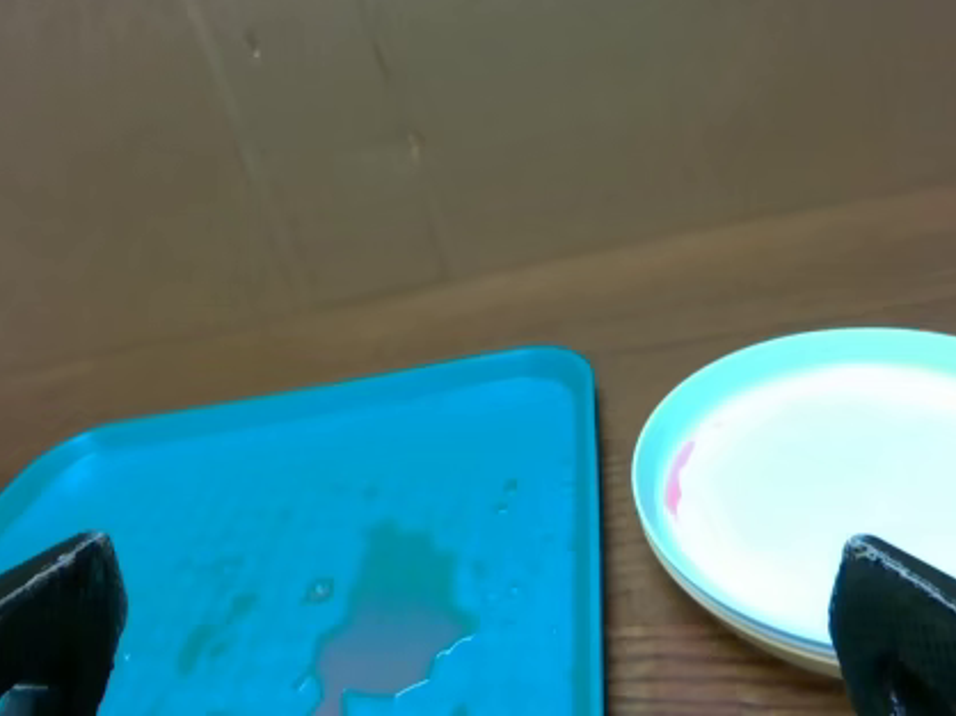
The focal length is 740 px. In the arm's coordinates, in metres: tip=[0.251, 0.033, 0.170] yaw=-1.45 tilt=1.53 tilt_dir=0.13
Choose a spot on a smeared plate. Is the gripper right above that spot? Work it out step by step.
Smeared plate: at (909, 438)
Going straight down, the gripper lands: below the picture
Gap right in the picture ≈ 0.149 m
Gap up in the picture ≈ 0.198 m
Picture right, in the arm's axes = (cos(yaw), sin(yaw)) = (cos(-1.45), sin(-1.45)) = (0.121, -0.993)
Picture up, in the arm's axes = (-sin(yaw), cos(yaw)) = (0.993, 0.121)
Move = gap right * picture right + gap up * picture up = 0.149 * (0.121, -0.993) + 0.198 * (0.993, 0.121) = (0.215, -0.124) m
New position = tip + move = (0.251, 0.033) + (0.215, -0.124) = (0.466, -0.091) m
Distance to move = sqrt(0.215^2 + (-0.124)^2) = 0.248 m
Lined up (within 0.02 m)? 0.248 >= 0.02, so no
